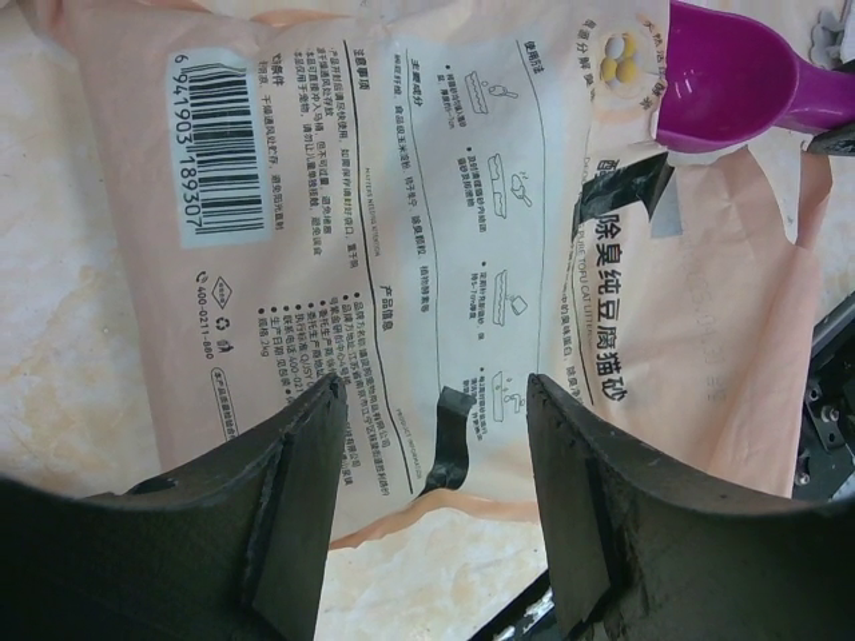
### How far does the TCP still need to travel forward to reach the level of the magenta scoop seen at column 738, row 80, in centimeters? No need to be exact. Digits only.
16

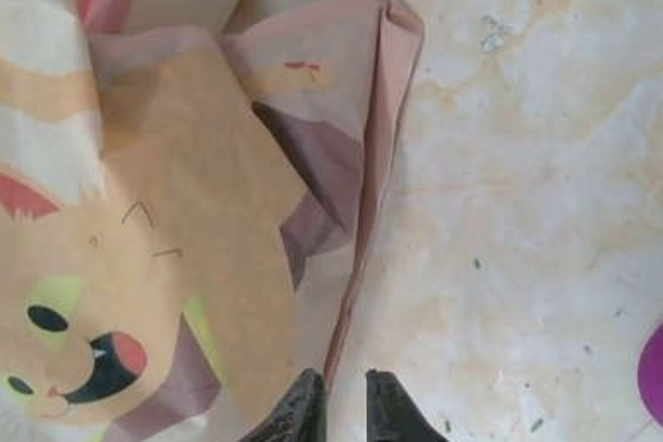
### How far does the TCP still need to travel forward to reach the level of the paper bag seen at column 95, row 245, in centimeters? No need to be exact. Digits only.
6

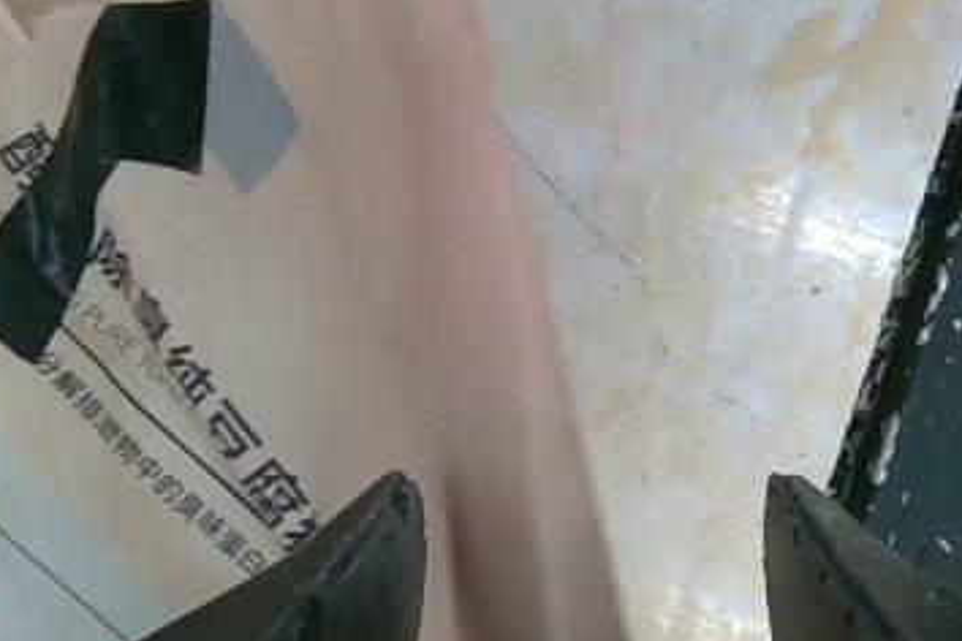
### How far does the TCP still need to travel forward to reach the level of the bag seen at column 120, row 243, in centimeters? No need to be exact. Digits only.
6

